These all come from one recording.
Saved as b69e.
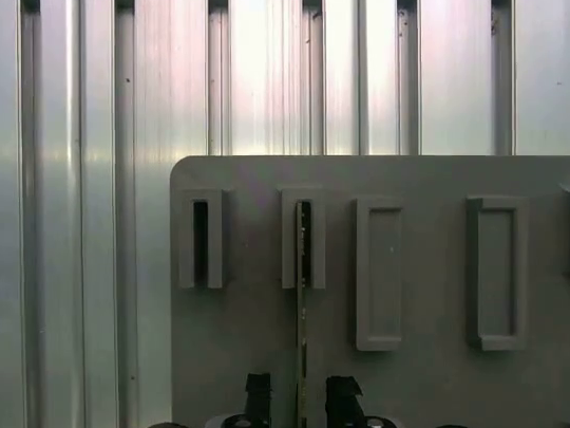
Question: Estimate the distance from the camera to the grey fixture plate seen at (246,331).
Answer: Approx. 6.7 inches

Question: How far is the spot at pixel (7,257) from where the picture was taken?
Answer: Approx. 6.7 inches

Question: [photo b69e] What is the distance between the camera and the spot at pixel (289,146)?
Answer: Approx. 6.9 inches

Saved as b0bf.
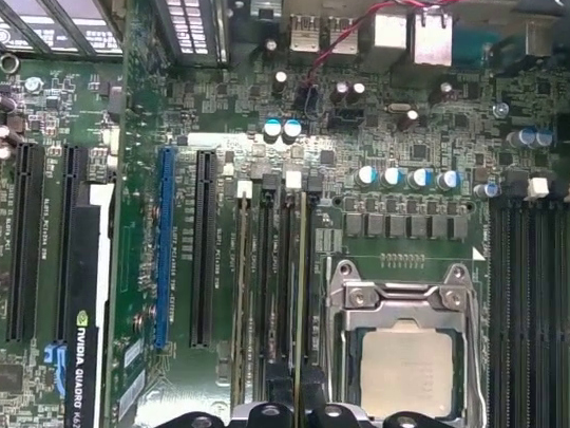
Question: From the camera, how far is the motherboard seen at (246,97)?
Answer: Approx. 8.0 inches

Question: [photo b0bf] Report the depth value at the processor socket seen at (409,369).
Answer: Approx. 7.6 inches

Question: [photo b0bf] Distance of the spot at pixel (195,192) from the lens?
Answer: Approx. 7.5 inches

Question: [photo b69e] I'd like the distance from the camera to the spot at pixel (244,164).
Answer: Approx. 6.6 inches

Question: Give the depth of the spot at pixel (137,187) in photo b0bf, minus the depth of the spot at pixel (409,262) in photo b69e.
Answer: -1.1 inches

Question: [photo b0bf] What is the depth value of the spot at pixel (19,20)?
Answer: Approx. 6.4 inches

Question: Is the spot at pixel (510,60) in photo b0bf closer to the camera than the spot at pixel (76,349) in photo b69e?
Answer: No

